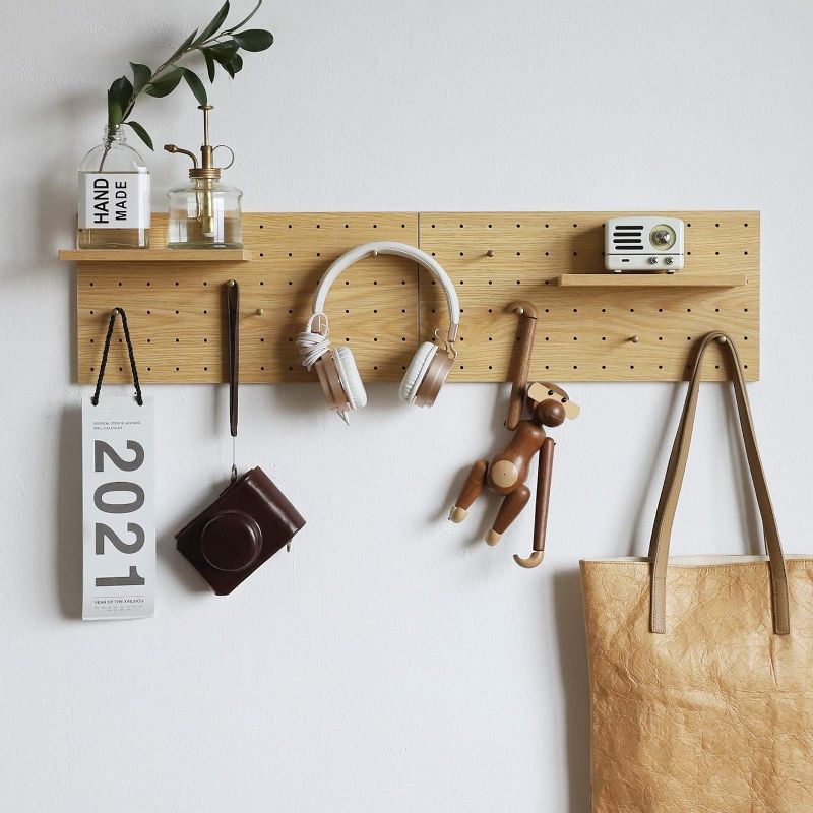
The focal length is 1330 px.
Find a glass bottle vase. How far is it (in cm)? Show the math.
Pixel: (113, 195)
Edge pixels: (113, 248), (114, 125)
Apparent size = sqrt((114 - 113)^2 + (248 - 125)^2) = 123 px
Physical size ≈ 13.3 cm
Distance from the camera = focal length * physical size / apparent size = 1330 * 13.3 / 123 = 143.8 cm
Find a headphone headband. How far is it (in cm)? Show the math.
Pixel: (397, 253)
Edge pixels: (330, 263), (453, 286)
Apparent size = sqrt((453 - 330)^2 + (286 - 263)^2) = 125 px
Physical size ≈ 13.8 cm
Distance from the camera = focal length * physical size / apparent size = 1330 * 13.8 / 125 = 146.8 cm
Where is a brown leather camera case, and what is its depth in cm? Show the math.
Pixel: (239, 532)
Edge pixels: (197, 570), (282, 492)
Apparent size = sqrt((282 - 197)^2 + (570 - 492)^2) = 115 px
Physical size ≈ 13.0 cm
Distance from the camera = focal length * physical size / apparent size = 1330 * 13.0 / 115 = 150.3 cm
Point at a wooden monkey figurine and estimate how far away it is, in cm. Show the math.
Pixel: (520, 447)
Edge pixels: (514, 559), (533, 305)
Apparent size = sqrt((533 - 514)^2 + (559 - 305)^2) = 255 px
Physical size ≈ 28.7 cm
Distance from the camera = focal length * physical size / apparent size = 1330 * 28.7 / 255 = 149.7 cm
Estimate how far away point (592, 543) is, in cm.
153.7
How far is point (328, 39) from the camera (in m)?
1.506
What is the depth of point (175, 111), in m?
1.499
